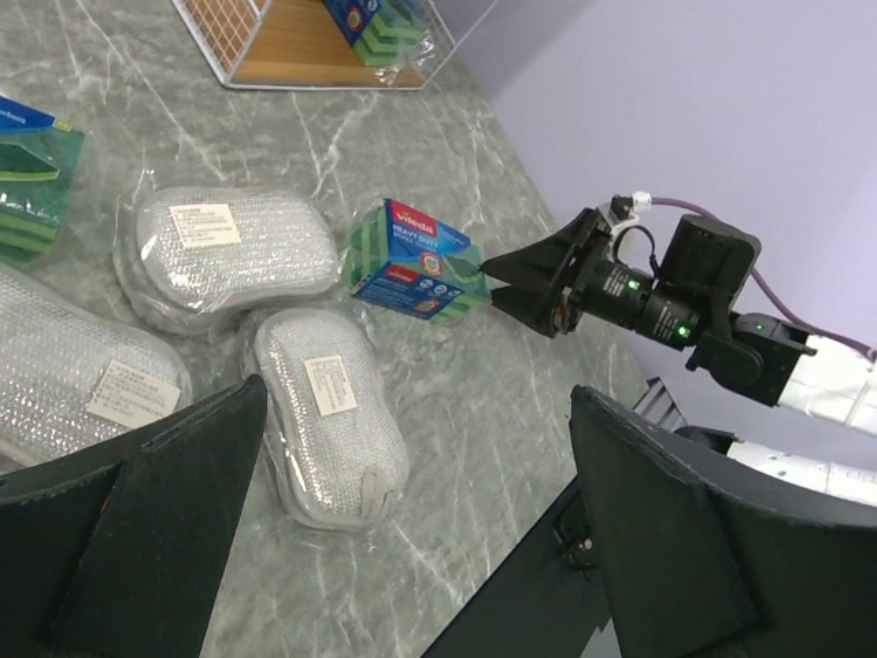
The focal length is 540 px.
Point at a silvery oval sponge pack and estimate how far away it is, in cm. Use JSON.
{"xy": [336, 453], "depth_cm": 35.5}
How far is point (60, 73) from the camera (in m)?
0.396
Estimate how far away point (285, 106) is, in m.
0.537
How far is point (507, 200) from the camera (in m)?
0.749
